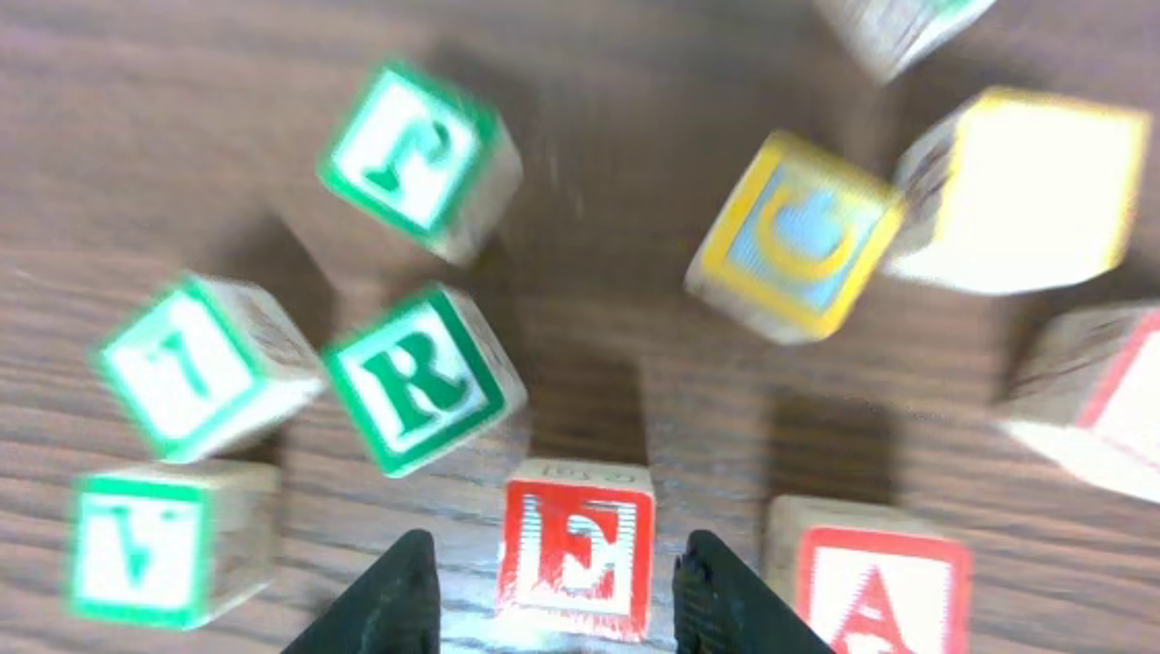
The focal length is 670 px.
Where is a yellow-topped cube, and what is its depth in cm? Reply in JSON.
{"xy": [1022, 174], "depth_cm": 12.8}
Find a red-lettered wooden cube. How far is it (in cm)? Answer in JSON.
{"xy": [580, 510], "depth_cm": 13.2}
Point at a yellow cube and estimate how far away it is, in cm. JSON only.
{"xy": [805, 228], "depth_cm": 13.1}
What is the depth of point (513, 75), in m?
0.169
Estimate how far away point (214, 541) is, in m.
0.143
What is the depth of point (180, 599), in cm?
14.0
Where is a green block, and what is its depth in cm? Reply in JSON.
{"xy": [424, 375], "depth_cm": 13.7}
